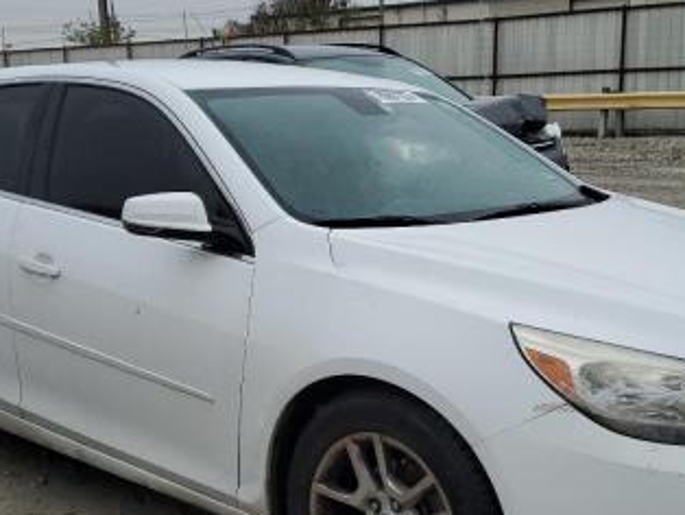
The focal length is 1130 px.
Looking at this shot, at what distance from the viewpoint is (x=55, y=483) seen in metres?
4.27

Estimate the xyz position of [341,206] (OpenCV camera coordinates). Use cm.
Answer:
(0, -15, 328)

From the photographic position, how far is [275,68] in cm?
417

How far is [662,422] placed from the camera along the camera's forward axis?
2423 millimetres

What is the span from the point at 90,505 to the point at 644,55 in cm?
2056

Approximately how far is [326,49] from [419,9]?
27987 millimetres

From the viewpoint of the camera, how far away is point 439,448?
8.57ft

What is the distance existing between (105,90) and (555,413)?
6.81 feet

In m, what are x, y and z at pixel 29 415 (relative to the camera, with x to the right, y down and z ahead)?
(-1.04, 0.53, 3.85)

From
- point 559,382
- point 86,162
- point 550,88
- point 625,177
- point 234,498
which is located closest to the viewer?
point 559,382

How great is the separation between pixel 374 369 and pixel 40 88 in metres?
2.01

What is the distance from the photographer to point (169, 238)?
10.7ft

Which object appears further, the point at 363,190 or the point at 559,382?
the point at 363,190

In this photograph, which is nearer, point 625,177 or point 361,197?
point 361,197

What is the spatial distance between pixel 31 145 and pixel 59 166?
21cm

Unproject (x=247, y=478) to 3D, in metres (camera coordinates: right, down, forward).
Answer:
(-0.26, 0.61, 3.11)

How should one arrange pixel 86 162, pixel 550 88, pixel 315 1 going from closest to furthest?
pixel 86 162 → pixel 550 88 → pixel 315 1

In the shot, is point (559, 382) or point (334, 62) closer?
point (559, 382)

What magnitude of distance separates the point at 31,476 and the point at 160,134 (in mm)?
1536

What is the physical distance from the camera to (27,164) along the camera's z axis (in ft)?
13.1

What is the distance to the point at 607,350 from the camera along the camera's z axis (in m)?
2.51

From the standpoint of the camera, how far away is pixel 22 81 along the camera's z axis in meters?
4.26

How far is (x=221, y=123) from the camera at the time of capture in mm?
3502
